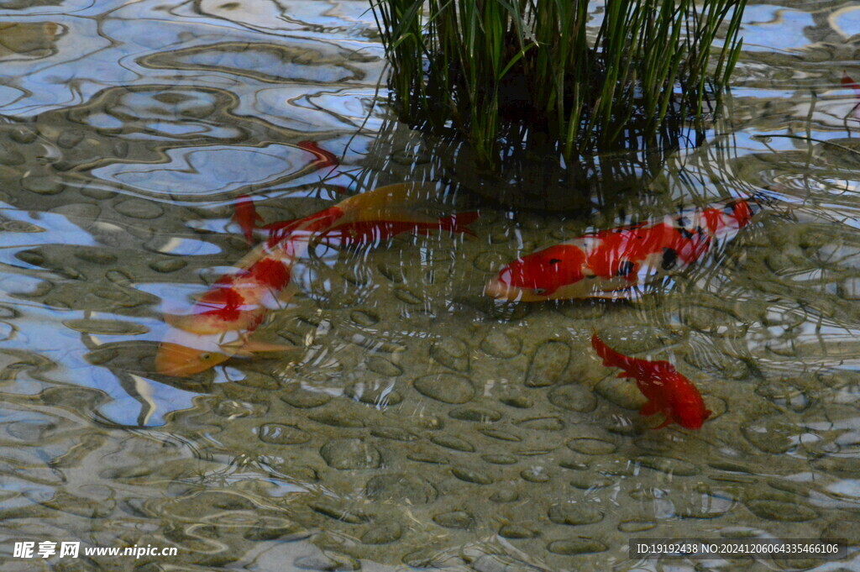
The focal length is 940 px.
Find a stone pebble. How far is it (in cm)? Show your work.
Pixel: (400, 490)
Endpoints: (364, 486), (437, 494)
Apparent size = √((437 − 364)² + (494 − 486)²) = 73 px
Real size ≈ 9.5 cm
Depth = focal length × real size ÷ apparent size = 940 × 9.5 ÷ 73 = 122.3 cm
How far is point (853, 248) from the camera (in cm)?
151.9
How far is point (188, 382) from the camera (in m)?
1.32
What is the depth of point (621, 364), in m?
1.36
